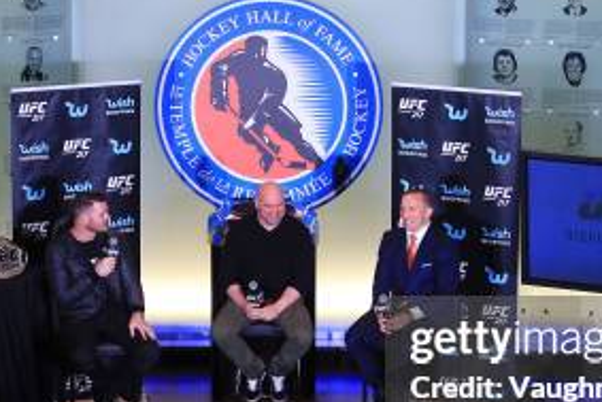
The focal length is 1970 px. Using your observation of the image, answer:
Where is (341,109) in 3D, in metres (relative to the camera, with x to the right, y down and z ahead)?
(0.25, -0.57, 12.40)

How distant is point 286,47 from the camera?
40.6ft

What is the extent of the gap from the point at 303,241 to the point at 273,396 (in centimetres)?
96

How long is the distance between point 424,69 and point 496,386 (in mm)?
2363

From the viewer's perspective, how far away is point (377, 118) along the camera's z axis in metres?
12.4

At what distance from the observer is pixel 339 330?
12.5 metres

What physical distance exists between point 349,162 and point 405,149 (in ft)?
2.45

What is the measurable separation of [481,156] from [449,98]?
0.39 m

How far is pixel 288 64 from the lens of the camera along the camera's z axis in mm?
12413

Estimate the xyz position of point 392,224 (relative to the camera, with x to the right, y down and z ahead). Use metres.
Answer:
(0.55, 0.14, 11.96)

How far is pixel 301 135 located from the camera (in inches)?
489

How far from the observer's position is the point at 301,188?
40.7 ft

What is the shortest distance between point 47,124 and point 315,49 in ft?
6.09

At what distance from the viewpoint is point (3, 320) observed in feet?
35.0

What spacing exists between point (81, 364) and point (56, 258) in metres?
0.60

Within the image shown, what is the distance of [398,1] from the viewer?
486 inches

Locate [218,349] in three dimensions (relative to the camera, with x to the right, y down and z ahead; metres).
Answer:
(-0.48, 0.87, 11.50)

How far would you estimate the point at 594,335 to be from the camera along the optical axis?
11.0m
